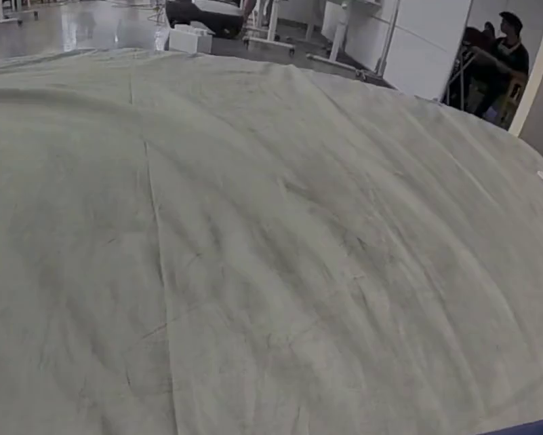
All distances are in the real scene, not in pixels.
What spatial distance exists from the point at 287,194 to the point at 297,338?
0.154 metres

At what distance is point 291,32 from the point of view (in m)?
4.578

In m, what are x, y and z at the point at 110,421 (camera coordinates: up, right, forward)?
(-0.089, -0.067, 0.141)

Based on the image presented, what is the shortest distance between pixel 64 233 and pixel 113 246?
38 millimetres

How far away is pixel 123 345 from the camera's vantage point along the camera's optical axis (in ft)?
0.576

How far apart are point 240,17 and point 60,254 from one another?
384.2 cm

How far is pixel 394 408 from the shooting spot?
0.195 meters

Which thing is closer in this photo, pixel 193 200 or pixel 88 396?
pixel 88 396

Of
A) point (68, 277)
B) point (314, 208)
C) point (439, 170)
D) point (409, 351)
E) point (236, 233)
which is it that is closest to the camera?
point (68, 277)

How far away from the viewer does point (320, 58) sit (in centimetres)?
366.4

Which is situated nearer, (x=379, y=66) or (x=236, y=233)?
(x=236, y=233)

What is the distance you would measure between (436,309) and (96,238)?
24.9 centimetres

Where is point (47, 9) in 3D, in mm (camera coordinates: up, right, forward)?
(3185, -2704, 4501)

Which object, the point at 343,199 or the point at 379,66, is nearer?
the point at 343,199

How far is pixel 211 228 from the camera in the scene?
27.3 cm

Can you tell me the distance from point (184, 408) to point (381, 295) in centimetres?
16.4

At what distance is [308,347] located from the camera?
0.210 meters

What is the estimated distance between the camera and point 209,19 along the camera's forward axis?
341.7cm

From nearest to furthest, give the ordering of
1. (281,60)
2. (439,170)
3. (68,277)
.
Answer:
(68,277), (439,170), (281,60)

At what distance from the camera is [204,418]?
0.157m

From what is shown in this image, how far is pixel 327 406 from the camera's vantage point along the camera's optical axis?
0.601 feet

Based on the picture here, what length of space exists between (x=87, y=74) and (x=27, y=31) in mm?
3992

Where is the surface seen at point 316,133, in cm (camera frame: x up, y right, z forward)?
(10.4, 6.0, 48.8)
